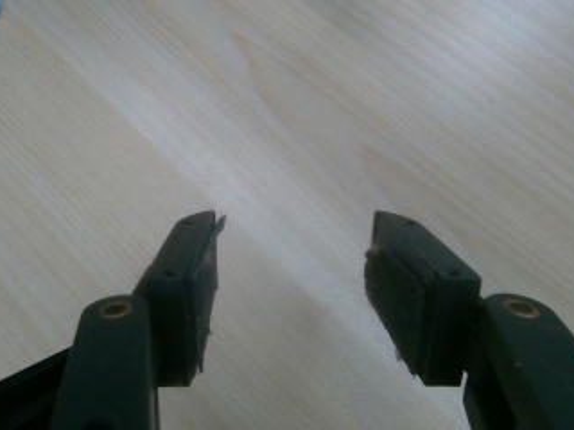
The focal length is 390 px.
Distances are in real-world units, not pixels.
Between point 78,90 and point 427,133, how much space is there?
0.534 ft

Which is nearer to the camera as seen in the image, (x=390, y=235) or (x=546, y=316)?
(x=546, y=316)

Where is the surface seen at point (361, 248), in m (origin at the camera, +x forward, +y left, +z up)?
(0.161, -0.030, -0.014)

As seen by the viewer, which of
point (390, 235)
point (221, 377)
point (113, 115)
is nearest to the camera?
point (390, 235)

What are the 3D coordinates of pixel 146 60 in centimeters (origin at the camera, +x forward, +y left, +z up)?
(18.3, 6.8, 7.5)

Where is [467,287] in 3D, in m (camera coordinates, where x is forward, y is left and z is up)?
(0.072, -0.032, -0.013)

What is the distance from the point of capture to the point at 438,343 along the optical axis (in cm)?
7.4

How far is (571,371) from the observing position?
0.056m

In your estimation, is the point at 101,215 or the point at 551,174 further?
the point at 551,174

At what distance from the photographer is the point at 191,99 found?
0.178m

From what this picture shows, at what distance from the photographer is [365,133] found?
0.180 m

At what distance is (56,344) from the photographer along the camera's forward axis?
0.452 feet

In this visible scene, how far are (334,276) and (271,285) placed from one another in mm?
25

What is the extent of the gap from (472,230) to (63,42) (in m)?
0.208

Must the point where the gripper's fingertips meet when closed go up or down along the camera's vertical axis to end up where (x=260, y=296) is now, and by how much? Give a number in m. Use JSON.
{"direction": "down", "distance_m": 0.025}

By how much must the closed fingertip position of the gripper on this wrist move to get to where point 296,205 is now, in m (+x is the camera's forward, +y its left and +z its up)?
(0.052, -0.003, 0.011)

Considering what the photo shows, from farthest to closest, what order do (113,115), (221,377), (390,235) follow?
1. (113,115)
2. (221,377)
3. (390,235)

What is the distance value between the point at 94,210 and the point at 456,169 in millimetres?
157

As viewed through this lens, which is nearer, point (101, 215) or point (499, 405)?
point (499, 405)

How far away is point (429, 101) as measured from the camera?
0.622 ft

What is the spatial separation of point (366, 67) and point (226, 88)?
69 millimetres

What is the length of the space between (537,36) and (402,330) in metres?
0.201

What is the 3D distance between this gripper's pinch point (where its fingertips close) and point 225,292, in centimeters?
5.1

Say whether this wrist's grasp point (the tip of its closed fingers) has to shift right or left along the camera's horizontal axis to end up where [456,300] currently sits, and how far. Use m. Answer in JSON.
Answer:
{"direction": "right", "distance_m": 0.030}

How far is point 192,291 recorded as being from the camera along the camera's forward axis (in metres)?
0.071

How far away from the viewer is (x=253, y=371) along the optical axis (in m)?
0.142

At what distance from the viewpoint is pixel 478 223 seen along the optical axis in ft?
0.554
